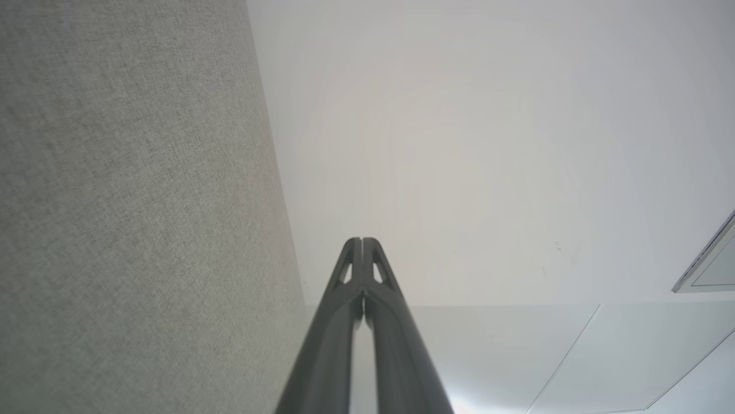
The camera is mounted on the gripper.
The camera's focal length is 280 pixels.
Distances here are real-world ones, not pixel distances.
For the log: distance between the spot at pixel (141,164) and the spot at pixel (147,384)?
~13.6 cm
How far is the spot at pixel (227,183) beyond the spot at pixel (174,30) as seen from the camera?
~6.5 cm
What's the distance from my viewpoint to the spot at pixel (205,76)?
~22.7 cm
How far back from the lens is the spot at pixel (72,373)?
~12.4 cm
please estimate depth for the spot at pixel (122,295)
~15.0 cm
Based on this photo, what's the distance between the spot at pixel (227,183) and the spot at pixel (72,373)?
~16.4 cm
